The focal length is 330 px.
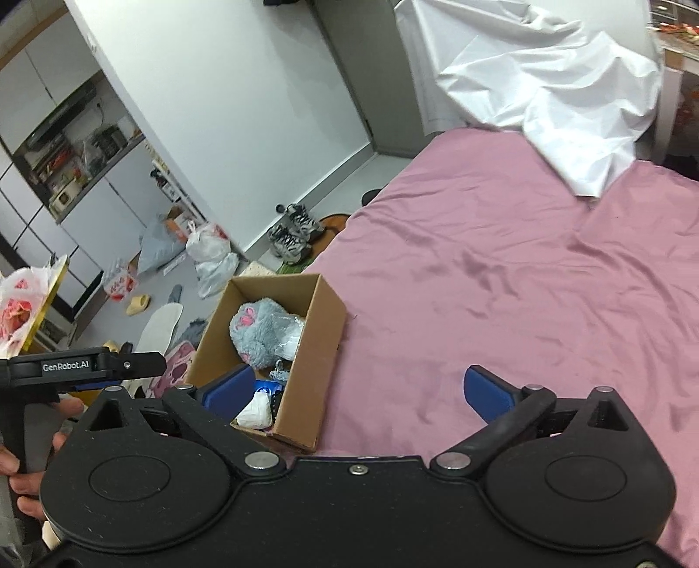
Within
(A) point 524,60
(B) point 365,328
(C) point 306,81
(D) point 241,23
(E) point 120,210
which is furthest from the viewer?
(E) point 120,210

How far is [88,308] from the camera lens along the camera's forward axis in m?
2.01

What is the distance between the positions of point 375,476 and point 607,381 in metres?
0.30

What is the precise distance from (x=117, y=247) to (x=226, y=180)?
1391 mm

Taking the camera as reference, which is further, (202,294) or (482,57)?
(202,294)

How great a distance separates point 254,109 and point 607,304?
53.85 inches

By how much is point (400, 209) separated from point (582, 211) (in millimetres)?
293

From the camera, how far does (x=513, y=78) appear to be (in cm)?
56.8

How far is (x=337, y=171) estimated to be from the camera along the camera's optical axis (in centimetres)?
156.7

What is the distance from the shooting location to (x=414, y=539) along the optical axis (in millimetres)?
38

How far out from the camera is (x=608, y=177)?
0.37m

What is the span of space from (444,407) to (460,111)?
0.62 metres

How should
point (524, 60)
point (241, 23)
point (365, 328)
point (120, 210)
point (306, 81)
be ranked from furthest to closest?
1. point (120, 210)
2. point (306, 81)
3. point (241, 23)
4. point (524, 60)
5. point (365, 328)

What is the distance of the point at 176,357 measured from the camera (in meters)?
1.09

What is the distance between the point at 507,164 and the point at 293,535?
592mm

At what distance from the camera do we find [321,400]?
347 mm

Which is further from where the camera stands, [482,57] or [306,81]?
[306,81]

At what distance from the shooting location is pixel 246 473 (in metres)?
0.05

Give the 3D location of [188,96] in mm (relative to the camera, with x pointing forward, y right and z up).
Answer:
(963, -648, 731)

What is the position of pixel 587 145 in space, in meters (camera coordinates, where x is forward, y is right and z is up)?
(0.454, 0.427, 0.265)

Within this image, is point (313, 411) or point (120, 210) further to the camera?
point (120, 210)

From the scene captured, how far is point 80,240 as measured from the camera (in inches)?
65.64

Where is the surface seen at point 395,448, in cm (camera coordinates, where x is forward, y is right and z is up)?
(30.1, 3.7, -16.2)
